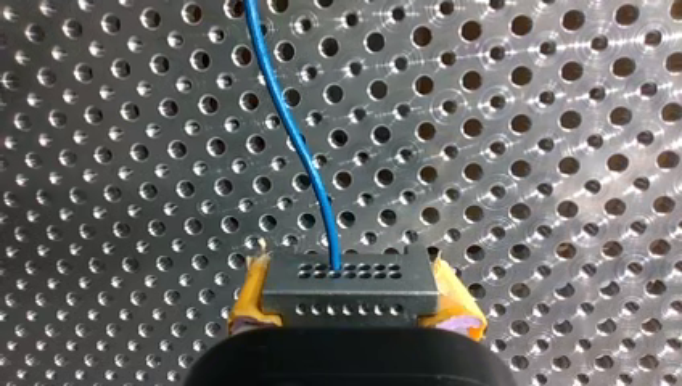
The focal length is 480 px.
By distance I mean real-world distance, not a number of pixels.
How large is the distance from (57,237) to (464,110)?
22.4 centimetres

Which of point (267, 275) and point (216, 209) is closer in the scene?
point (267, 275)

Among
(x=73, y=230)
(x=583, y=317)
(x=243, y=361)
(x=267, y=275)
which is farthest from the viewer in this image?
(x=73, y=230)

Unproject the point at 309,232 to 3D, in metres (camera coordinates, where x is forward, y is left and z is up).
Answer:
(0.241, 0.017, -0.013)

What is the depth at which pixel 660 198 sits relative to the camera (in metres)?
0.215

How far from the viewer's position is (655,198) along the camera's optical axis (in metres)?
0.212

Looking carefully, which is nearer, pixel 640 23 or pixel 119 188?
pixel 640 23

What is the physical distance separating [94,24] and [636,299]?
283 mm

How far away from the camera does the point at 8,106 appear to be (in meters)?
0.244

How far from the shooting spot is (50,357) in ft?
0.952

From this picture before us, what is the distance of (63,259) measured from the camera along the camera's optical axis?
268 mm

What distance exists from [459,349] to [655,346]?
0.202 meters

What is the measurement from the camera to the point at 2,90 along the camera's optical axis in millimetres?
242

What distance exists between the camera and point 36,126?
24.5 centimetres

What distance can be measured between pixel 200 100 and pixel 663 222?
0.713 ft

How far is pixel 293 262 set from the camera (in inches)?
5.14

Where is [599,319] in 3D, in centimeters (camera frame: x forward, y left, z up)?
(23.3, -12.3, -5.4)

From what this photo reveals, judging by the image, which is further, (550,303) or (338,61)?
(550,303)

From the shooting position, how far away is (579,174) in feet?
0.702

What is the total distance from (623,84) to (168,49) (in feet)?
0.651

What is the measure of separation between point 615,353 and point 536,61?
146 millimetres

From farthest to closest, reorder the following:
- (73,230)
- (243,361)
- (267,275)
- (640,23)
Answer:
(73,230) → (640,23) → (267,275) → (243,361)

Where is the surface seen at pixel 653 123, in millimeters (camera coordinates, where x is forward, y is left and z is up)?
(203, -130, 35)
